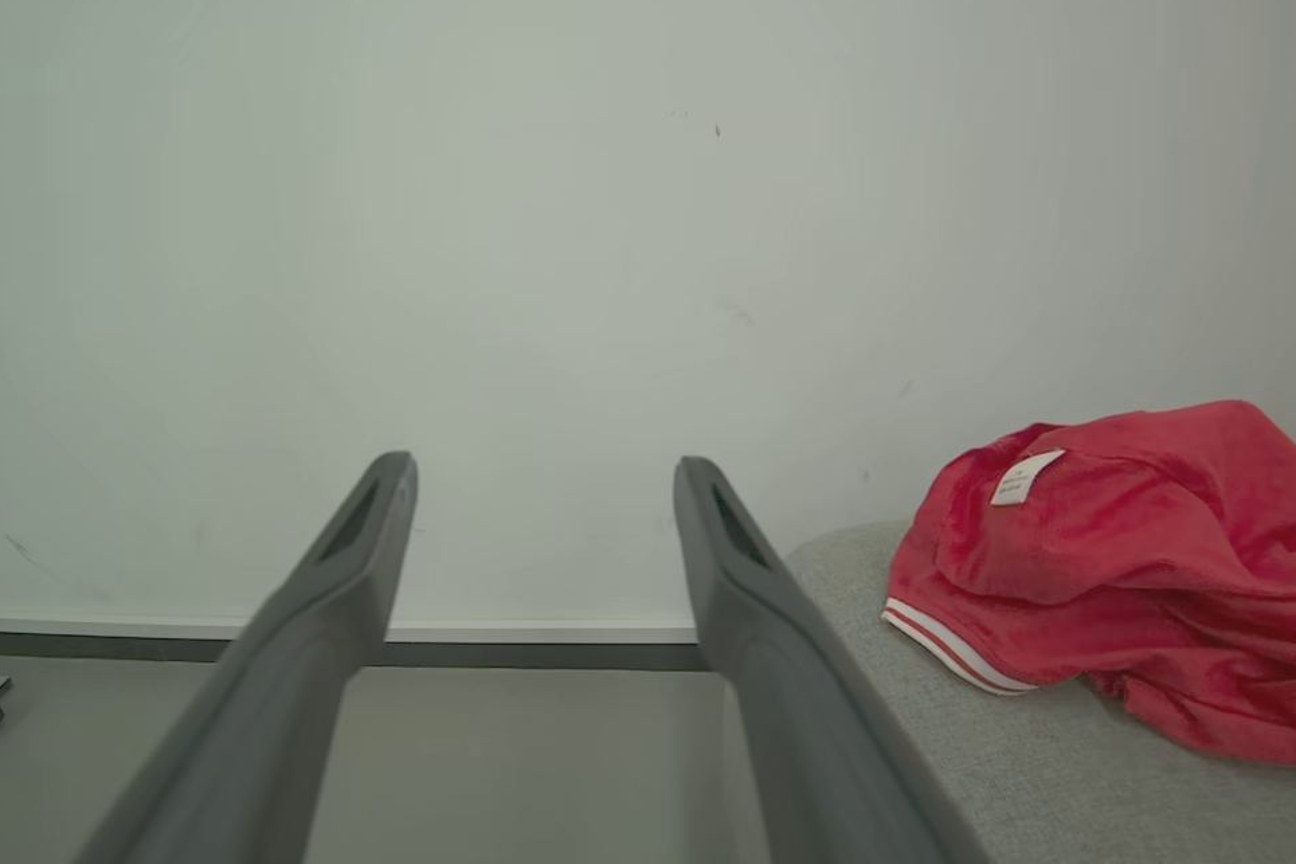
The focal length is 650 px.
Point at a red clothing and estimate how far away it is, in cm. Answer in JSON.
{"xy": [1161, 579], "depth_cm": 23.8}
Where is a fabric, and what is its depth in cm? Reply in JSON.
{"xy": [1071, 788], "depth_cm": 24.6}
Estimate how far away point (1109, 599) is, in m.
0.258
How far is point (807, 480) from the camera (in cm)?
68.0
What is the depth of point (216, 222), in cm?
63.9
